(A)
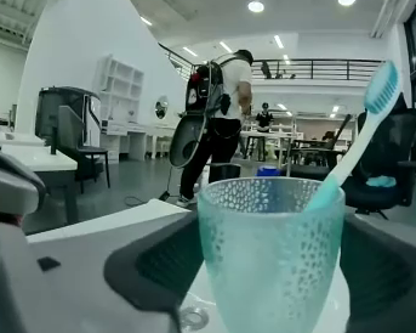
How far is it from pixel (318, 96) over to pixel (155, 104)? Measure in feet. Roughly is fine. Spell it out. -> Sixteen feet.
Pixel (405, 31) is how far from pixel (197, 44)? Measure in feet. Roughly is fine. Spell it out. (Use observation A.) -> Twenty-five feet.
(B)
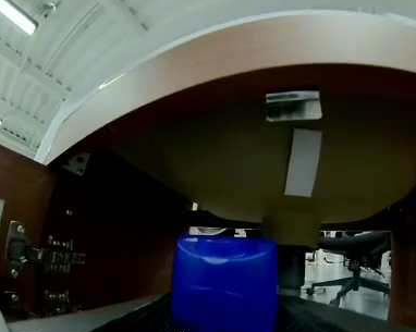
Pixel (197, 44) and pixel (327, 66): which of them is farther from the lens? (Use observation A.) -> Pixel (197, 44).
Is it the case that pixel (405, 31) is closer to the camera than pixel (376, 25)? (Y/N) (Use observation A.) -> Y.
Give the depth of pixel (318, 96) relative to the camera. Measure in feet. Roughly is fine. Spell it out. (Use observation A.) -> Sixteen feet.
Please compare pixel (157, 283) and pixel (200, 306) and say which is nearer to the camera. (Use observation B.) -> Pixel (200, 306).
